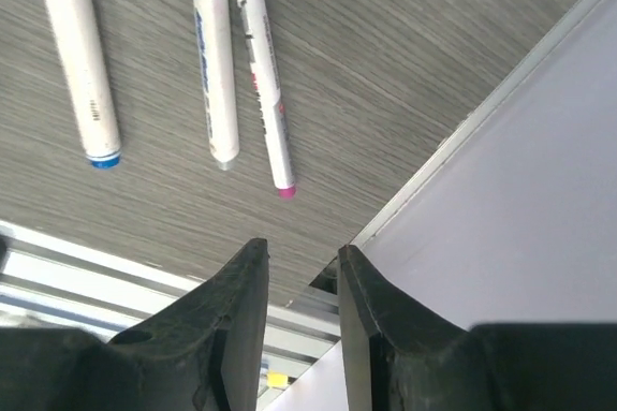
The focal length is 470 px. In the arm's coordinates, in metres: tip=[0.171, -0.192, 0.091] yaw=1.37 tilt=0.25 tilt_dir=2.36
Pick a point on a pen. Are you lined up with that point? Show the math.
Pen: at (83, 47)
Going straight down, the gripper lands at: (279, 134)
Gap right in the picture: about -0.072 m
Gap up in the picture: about 0.046 m
Picture right, in the arm's axes = (cos(yaw), sin(yaw)) = (cos(1.37), sin(1.37)) = (0.199, 0.980)
Picture up, in the arm's axes = (-sin(yaw), cos(yaw)) = (-0.980, 0.199)
Move = gap right * picture right + gap up * picture up = -0.072 * (0.199, 0.980) + 0.046 * (-0.980, 0.199) = (-0.059, -0.061) m
Goal = tip + move = (0.171, -0.192) + (-0.059, -0.061) = (0.112, -0.253) m
Length of the move = sqrt((-0.059)^2 + (-0.061)^2) = 0.085 m
Lined up (within 0.02 m)? 0.085 >= 0.02, so no
